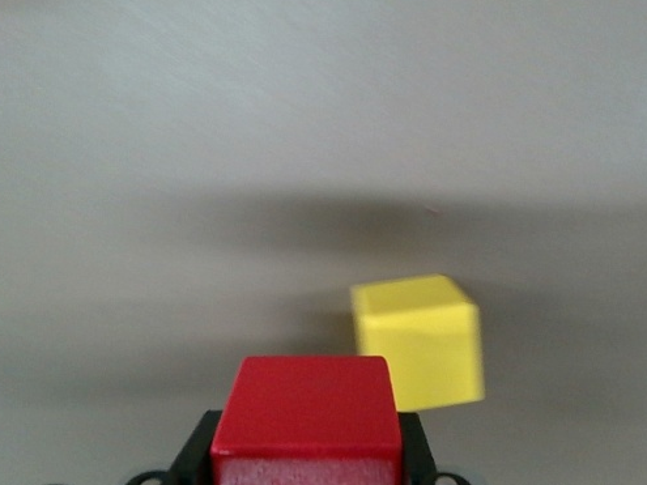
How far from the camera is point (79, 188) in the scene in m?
0.255

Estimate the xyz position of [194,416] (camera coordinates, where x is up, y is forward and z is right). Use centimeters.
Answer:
(-9.7, 28.5, -7.2)

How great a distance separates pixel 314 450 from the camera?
12.8 centimetres

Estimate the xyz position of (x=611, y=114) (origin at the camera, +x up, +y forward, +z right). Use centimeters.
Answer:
(6.6, 25.4, 14.8)

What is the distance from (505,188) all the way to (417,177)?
4.7 centimetres

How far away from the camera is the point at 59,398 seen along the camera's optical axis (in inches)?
11.00

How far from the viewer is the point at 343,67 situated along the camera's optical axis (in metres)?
0.245

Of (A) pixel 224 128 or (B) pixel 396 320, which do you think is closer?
(B) pixel 396 320

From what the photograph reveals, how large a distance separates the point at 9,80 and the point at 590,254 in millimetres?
306

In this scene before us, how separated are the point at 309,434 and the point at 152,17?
0.202m

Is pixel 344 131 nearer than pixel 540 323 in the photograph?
Yes

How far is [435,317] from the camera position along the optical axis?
223 millimetres

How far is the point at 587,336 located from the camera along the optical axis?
0.925 feet

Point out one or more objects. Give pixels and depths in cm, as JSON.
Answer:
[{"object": "yellow cube", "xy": [420, 340], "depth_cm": 22.4}, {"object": "red block", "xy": [302, 430], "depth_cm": 13.5}]

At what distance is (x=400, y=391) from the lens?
228 mm

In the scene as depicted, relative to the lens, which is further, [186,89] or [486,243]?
[486,243]

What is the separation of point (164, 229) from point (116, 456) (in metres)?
0.136

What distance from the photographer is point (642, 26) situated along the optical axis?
0.245 meters
